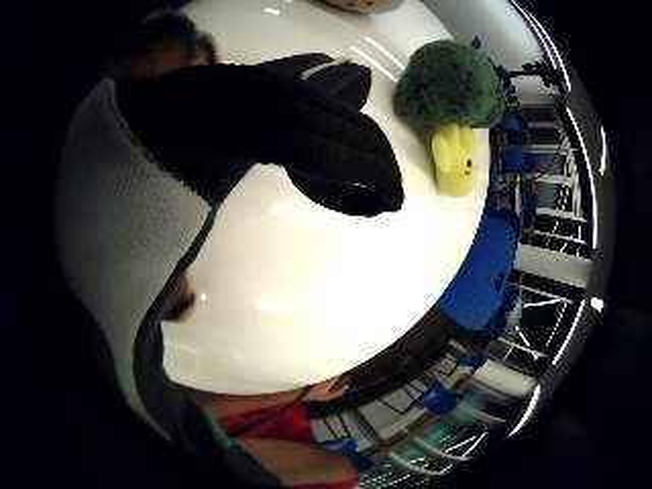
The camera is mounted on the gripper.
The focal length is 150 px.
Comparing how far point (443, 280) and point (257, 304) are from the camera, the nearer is point (257, 304).
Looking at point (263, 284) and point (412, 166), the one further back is point (412, 166).
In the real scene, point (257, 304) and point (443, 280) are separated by 26.1 cm, point to point.
